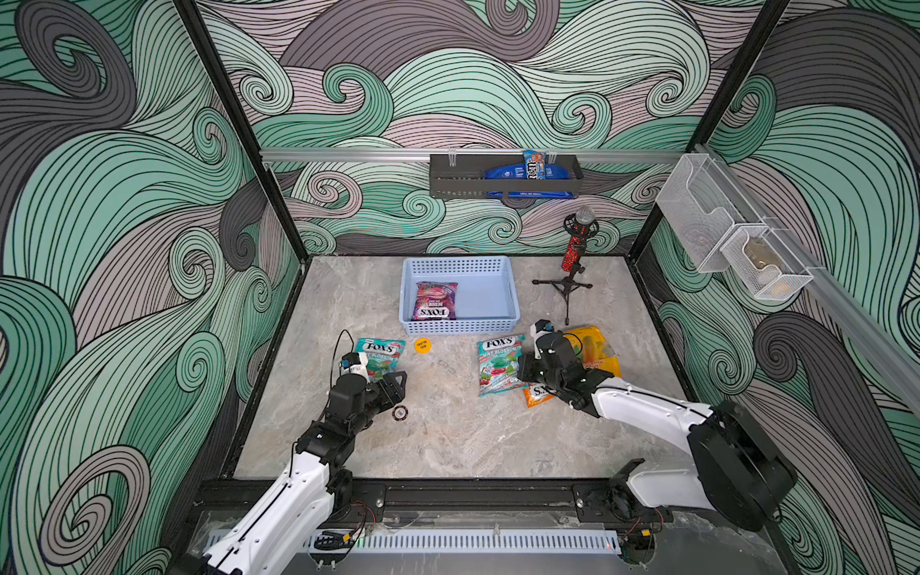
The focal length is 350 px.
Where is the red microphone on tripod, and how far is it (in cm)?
(579, 226), 97.7 cm
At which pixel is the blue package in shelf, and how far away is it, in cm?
(512, 171), 94.9 cm
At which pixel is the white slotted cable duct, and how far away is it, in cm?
(311, 542), 70.7 cm
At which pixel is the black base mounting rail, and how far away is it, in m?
(418, 503), 0.760 m
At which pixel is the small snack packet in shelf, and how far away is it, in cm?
(535, 161), 92.4 cm
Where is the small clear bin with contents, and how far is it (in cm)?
(755, 254), 68.9 cm
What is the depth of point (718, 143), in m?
0.885
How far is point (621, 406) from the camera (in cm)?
56.6
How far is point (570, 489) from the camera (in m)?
0.772
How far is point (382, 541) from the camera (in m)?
0.708
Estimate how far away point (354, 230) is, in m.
1.192
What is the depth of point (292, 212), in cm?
114.0
